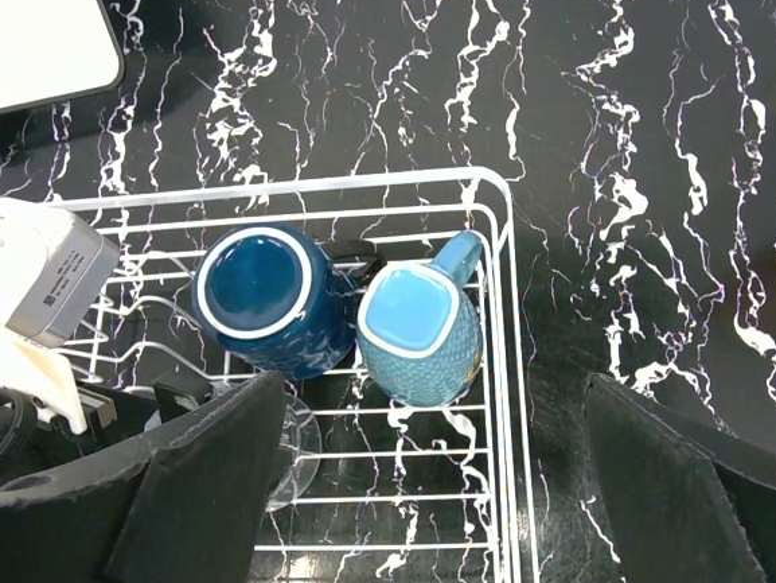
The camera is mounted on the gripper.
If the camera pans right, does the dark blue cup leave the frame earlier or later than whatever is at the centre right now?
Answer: earlier
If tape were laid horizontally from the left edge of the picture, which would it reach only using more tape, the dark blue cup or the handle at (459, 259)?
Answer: the handle
